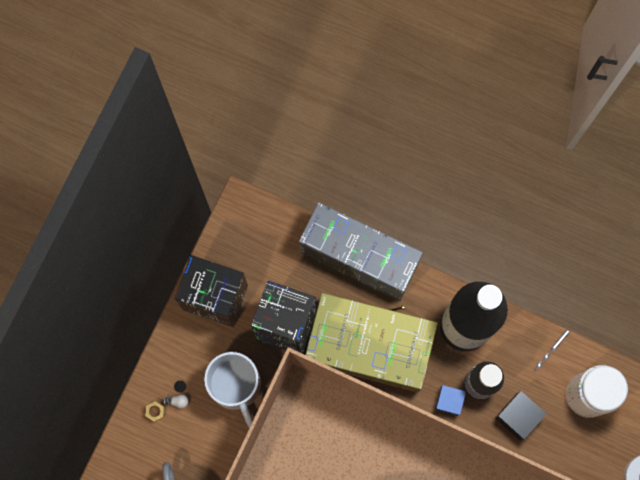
Prompt: Is the box near (x=371, y=342) nearer to the camera than the spot at pixel (x=336, y=107), or the other way round? Reply in plain English.
Response: Looks like the box near (x=371, y=342).

Prompt: I need to know: is the bottle near (x=483, y=380) over 4 m from the camera?
Response: no

Prompt: How much distance separates the camera from the spot at pixel (x=307, y=458)? Measure in metres. Reply in plain English.
Response: The camera is 1.98 m from the spot at pixel (x=307, y=458).

Prompt: Camera distance of the spot at pixel (x=332, y=307)? Measure in metres. Reply in plain English.
Response: Around 1.96 m.

